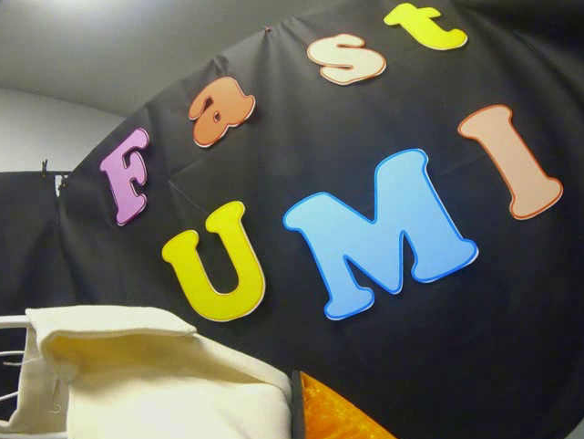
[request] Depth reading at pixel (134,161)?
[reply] Looks like 33.6 inches.
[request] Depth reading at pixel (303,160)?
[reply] Looks like 26.2 inches.
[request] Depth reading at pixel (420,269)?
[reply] Looks like 21.5 inches.
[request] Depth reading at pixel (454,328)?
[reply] Looks like 20.2 inches.
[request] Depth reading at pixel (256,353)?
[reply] Looks like 24.9 inches.
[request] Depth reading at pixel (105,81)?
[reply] Looks like 71.3 inches.
